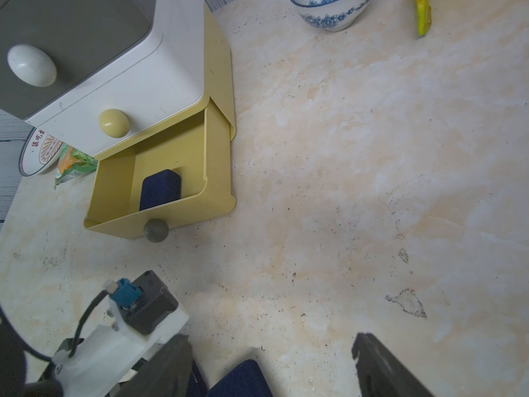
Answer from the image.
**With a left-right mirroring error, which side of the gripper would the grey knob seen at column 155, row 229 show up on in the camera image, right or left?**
Right.

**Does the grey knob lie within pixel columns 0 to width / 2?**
Yes.

